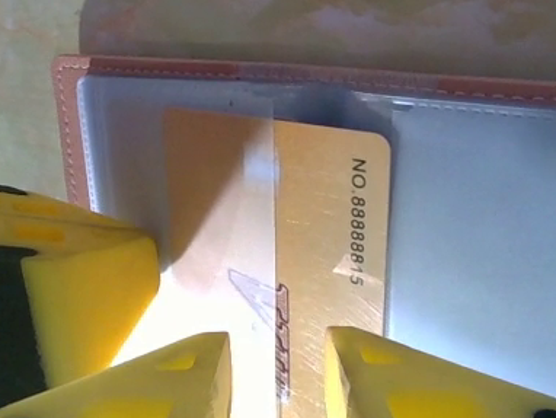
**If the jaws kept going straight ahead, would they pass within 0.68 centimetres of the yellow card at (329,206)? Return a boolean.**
False

